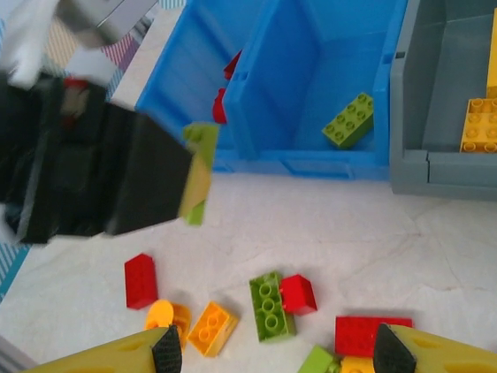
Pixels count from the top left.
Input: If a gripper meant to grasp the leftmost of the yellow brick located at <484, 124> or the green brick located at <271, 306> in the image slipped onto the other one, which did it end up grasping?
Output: The yellow brick.
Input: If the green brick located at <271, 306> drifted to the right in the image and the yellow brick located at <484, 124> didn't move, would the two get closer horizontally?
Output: Yes.
